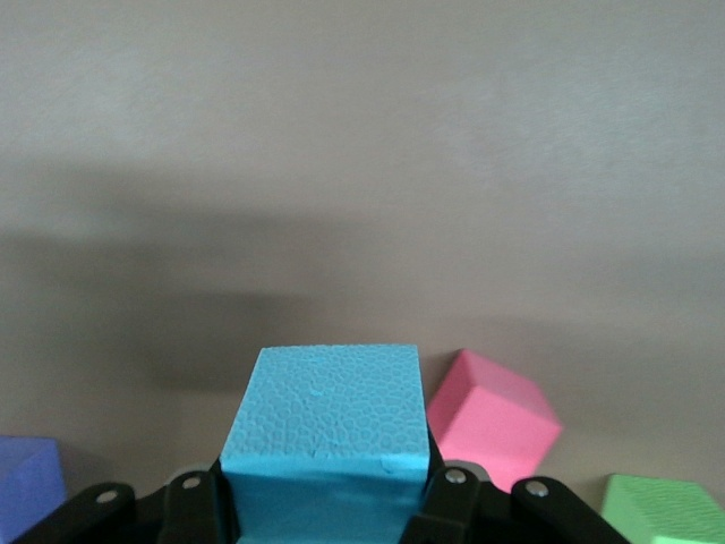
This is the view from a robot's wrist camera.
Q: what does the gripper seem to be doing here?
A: picking up a light blue block
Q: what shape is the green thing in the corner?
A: a cube
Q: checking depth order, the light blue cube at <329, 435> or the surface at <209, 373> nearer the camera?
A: light blue cube at <329, 435>
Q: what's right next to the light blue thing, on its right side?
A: a pink block
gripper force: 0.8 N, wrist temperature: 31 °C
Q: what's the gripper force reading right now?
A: the gripper force is 0.8 N.
